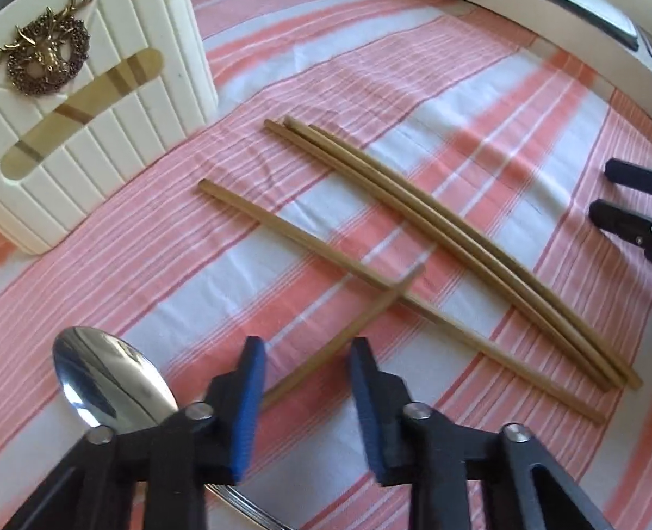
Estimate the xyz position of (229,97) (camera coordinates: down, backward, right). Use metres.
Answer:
(-0.110, -0.194, -0.062)

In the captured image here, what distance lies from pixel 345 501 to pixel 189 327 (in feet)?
0.302

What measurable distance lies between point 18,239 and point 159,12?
0.460ft

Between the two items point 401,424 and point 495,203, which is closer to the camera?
point 401,424

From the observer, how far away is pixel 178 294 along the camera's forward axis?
0.135 metres

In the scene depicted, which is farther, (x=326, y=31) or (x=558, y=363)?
(x=326, y=31)

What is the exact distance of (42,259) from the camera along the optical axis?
14.1cm

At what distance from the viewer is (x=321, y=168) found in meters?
0.165

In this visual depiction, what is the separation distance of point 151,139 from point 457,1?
15.31 inches

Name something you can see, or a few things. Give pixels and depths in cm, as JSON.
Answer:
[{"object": "steel spoon", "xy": [112, 382], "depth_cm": 10.0}, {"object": "single chopstick", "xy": [286, 229], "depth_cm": 14.6}, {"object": "white ribbed utensil holder", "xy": [63, 121], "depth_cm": 10.8}, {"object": "crossed chopstick", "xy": [362, 316], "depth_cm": 13.2}]

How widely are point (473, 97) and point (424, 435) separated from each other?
0.217m

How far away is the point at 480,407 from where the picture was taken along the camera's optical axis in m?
0.114

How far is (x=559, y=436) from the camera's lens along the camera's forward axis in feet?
0.344

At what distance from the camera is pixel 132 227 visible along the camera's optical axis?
0.150 m

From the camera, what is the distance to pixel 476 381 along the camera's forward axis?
0.391 feet

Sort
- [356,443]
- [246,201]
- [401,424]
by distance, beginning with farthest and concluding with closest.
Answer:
[246,201], [356,443], [401,424]

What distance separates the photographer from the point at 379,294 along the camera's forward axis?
136 millimetres

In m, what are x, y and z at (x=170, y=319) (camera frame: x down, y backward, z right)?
(0.023, -0.130, -0.065)
